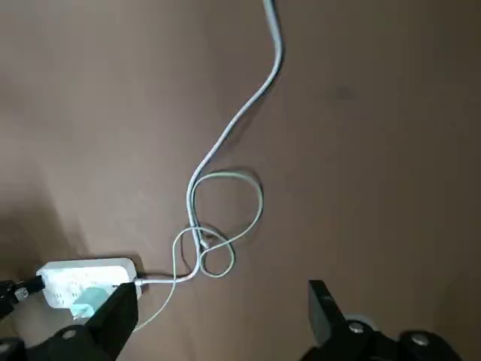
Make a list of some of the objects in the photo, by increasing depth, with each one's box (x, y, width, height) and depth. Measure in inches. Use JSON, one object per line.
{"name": "white charger plug", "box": [70, 287, 39, 33], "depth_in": 19.7}
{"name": "white cable", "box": [135, 0, 148, 331], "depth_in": 19.8}
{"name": "white power strip", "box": [37, 258, 100, 59], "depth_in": 20.9}

